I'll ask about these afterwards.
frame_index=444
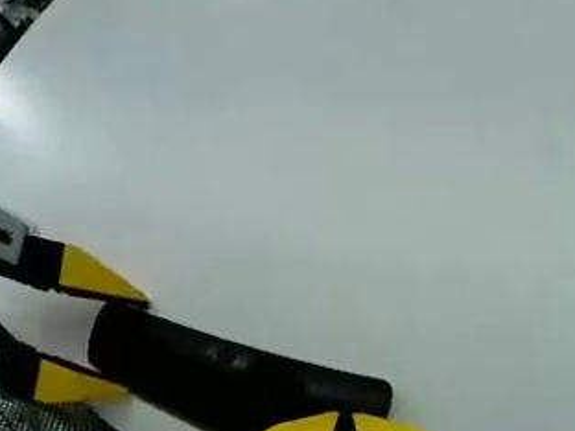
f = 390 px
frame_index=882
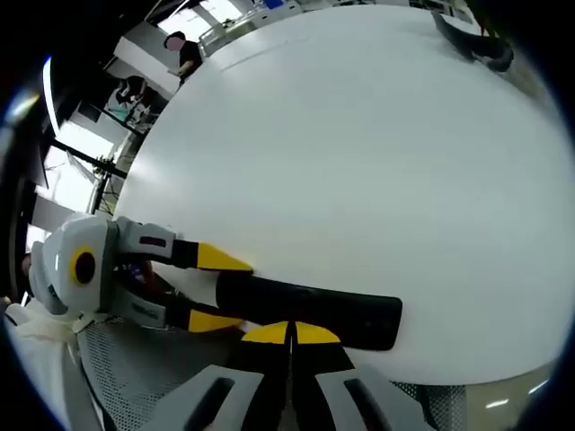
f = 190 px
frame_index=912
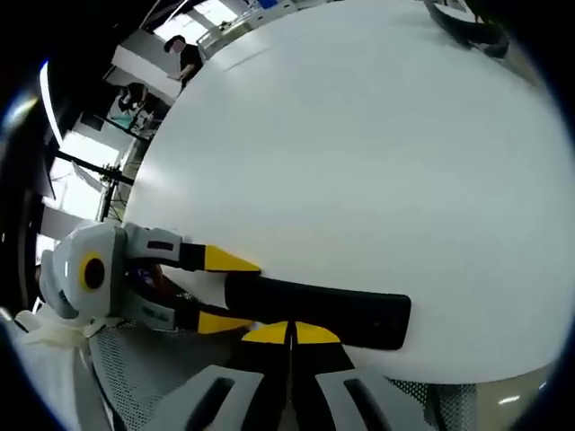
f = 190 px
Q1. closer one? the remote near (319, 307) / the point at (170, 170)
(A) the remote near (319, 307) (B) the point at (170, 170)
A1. (A) the remote near (319, 307)

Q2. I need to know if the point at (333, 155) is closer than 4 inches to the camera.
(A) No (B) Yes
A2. (A) No

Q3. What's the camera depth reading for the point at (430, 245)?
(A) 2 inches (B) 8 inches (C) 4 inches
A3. (C) 4 inches

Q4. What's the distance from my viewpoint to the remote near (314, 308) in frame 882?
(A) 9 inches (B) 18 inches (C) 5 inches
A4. (C) 5 inches

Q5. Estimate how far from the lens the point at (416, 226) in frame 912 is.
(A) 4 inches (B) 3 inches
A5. (A) 4 inches

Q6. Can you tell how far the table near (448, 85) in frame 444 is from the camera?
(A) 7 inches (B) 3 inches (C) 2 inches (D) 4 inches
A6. (A) 7 inches

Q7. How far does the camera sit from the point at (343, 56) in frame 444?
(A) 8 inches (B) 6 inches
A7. (A) 8 inches

